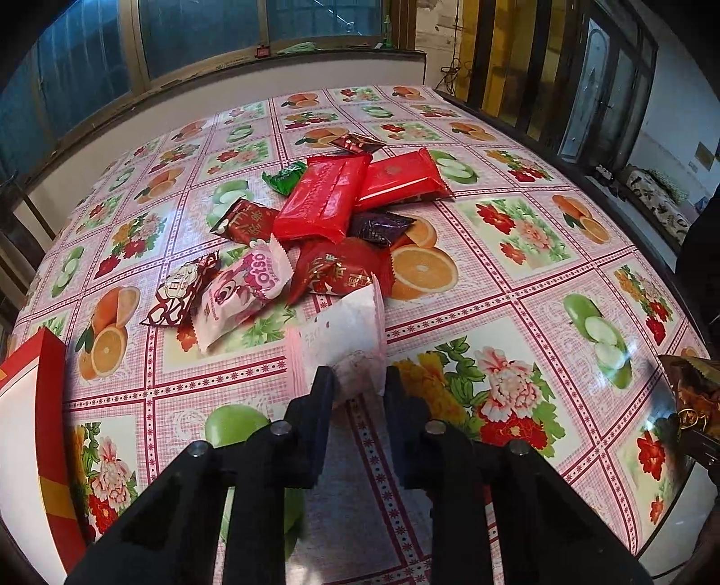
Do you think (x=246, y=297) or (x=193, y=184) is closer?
(x=246, y=297)

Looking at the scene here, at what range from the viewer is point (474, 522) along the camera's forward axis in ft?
0.134

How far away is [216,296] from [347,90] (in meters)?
0.590

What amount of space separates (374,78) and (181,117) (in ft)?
3.062

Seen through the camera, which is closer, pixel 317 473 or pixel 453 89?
pixel 317 473

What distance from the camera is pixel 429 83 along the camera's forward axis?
1.110 meters

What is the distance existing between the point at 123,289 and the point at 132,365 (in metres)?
0.086

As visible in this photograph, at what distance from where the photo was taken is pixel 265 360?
145 millimetres

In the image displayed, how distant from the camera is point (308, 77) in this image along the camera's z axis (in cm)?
93.5

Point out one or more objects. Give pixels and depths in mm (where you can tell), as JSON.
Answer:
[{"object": "table", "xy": [518, 287], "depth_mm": 176}, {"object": "white-pink sachet", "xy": [342, 332], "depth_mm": 118}, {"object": "red-and-white box", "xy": [32, 432]}]

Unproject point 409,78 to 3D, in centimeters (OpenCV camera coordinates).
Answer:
(26.3, -116.0, 106.5)

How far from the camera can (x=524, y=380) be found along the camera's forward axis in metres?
0.134

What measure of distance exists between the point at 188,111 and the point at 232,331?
4.247ft

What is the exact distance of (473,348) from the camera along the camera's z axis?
5.87 inches

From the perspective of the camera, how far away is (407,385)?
5.39 inches

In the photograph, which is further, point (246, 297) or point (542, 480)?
point (246, 297)

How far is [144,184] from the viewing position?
298mm

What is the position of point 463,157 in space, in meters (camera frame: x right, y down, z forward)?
(0.135, -0.187, 0.303)
